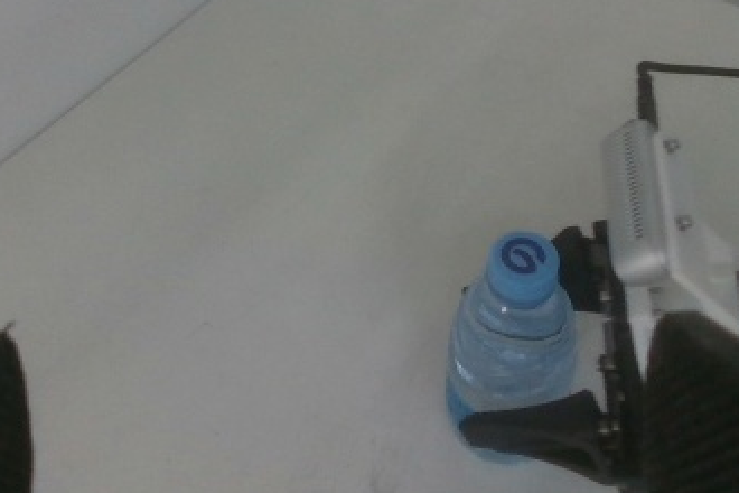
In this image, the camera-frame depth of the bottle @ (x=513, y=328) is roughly 482mm.
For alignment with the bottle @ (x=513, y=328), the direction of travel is right.
